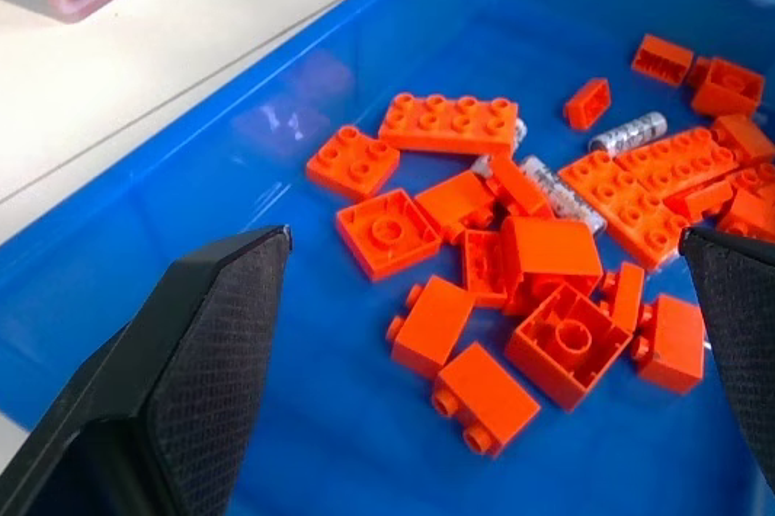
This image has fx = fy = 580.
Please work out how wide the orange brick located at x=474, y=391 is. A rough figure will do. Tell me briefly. 0.03m
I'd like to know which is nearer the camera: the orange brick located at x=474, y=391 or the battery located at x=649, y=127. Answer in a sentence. The orange brick is closer.
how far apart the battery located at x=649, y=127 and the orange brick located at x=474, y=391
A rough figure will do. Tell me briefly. Estimated: 0.17m.
